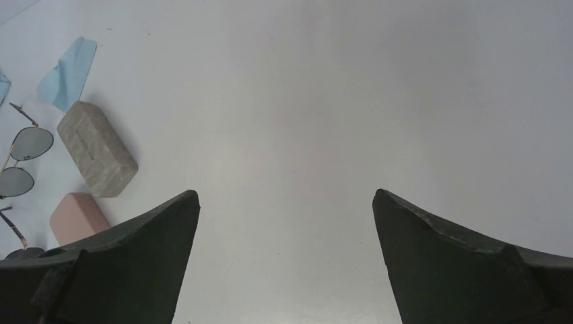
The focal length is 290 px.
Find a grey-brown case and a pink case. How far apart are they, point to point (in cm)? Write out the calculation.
Grey-brown case: pixel (96, 148), depth ≈ 42.0 cm
Pink case: pixel (77, 216), depth ≈ 42.3 cm
Offset across the image ≈ 10.4 cm
Depth offset = 42.3 − 42.0 = 0.3 cm
Distance = √(offset across the image² + depth offset²) = √(10.4² + 0.3²) = 10.4 cm
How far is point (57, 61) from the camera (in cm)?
54.4
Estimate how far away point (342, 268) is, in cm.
30.2
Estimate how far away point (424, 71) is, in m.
0.298
